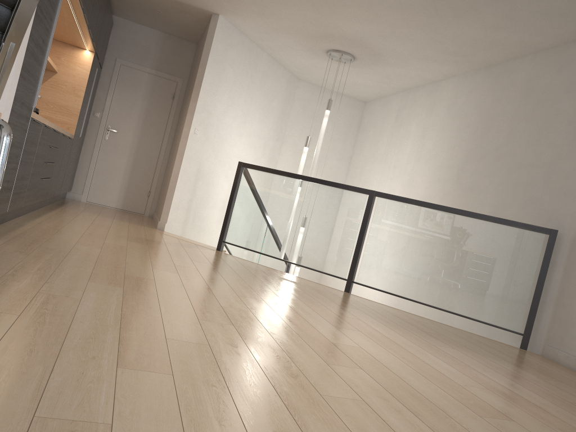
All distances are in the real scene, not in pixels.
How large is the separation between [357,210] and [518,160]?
62.7 inches

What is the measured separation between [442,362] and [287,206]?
265cm

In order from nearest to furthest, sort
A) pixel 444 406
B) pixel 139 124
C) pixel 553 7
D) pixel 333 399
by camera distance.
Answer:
pixel 333 399, pixel 444 406, pixel 553 7, pixel 139 124

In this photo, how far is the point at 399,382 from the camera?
87.7 inches

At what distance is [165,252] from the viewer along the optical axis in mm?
4310

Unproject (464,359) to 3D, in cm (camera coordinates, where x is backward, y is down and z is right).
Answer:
(-306, 88, 109)

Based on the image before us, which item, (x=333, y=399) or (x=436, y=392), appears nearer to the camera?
(x=333, y=399)

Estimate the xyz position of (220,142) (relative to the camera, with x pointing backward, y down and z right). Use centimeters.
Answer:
(-661, -97, -89)

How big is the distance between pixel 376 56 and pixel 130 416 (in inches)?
220

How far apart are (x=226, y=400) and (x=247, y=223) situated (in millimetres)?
3827

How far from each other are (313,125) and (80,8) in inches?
174

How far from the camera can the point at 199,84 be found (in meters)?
6.04

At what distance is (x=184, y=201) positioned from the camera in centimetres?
624

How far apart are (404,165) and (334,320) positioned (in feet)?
12.8

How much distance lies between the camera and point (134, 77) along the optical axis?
23.9ft

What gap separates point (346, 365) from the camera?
2270 millimetres

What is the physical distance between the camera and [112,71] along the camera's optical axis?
23.6 ft

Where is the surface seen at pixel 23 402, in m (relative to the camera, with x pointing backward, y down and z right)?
(-1.23, 0.46, -0.65)

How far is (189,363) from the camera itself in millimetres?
1788

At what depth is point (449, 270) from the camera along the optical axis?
14.3 ft

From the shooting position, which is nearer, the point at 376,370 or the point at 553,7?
the point at 376,370

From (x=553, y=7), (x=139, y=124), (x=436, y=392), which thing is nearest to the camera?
(x=436, y=392)

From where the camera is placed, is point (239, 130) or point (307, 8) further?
point (239, 130)
